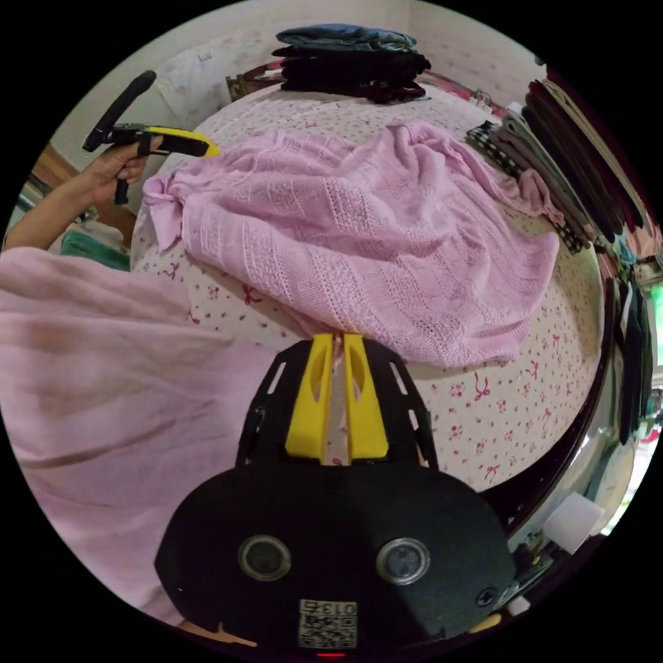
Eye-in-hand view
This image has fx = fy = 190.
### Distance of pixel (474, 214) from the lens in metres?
~0.202 m

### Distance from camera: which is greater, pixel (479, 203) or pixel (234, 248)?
Pixel (479, 203)

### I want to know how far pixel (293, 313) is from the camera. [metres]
~0.192 m

